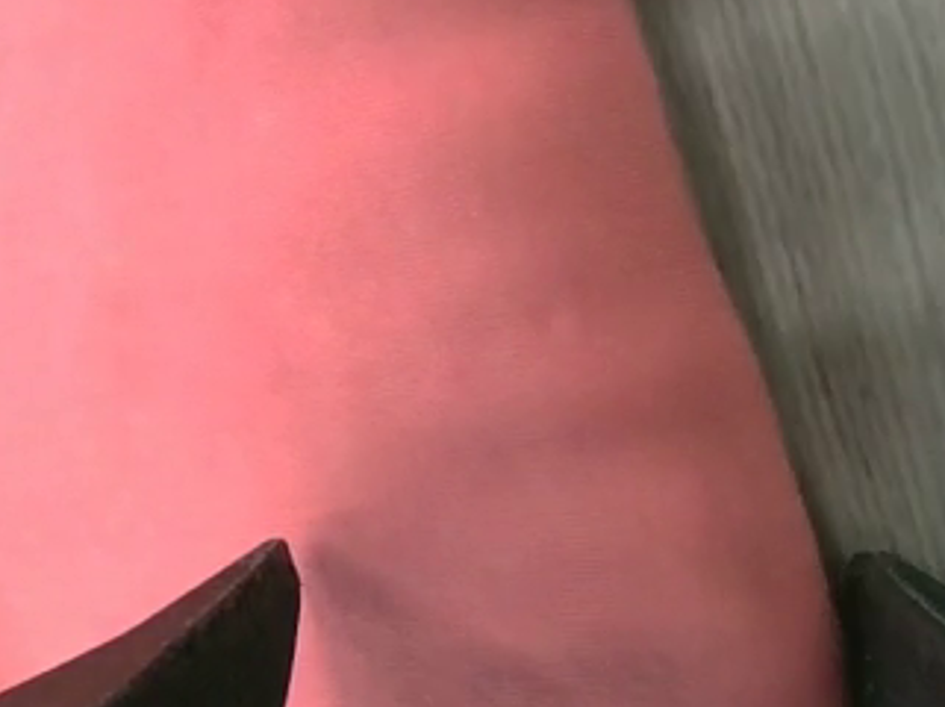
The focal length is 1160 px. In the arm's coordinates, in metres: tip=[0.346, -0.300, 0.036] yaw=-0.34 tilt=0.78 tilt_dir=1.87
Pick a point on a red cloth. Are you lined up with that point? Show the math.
Red cloth: pixel (172, 175)
Going straight down, the gripper lands at: (610, 554)
Offset right in the picture ≈ -0.069 m
Offset up in the picture ≈ 0.048 m
Picture right, in the arm's axes = (cos(yaw), sin(yaw)) = (cos(-0.34), sin(-0.34)) = (0.943, -0.333)
Picture up, in the arm's axes = (-sin(yaw), cos(yaw)) = (0.333, 0.943)
Move = offset right × picture right + offset up × picture up = -0.069 × (0.943, -0.333) + 0.048 × (0.333, 0.943) = (-0.049, 0.068) m
Goal = tip + move = (0.346, -0.300) + (-0.049, 0.068) = (0.297, -0.232) m
Distance to move = √((-0.049)² + 0.068²) = 0.084 m
Lined up (within 0.02 m)? 0.084 ≥ 0.02, so no
